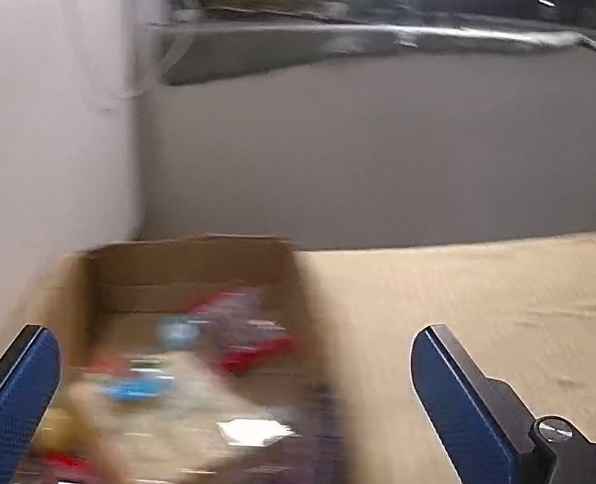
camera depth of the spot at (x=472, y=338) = 35.1 centimeters.
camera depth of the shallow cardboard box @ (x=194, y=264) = 36.3 centimeters.
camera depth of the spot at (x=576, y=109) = 83.5 centimeters.
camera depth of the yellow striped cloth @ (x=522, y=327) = 35.9 centimeters.
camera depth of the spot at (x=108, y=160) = 65.5 centimeters.
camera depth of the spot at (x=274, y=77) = 77.6 centimeters.
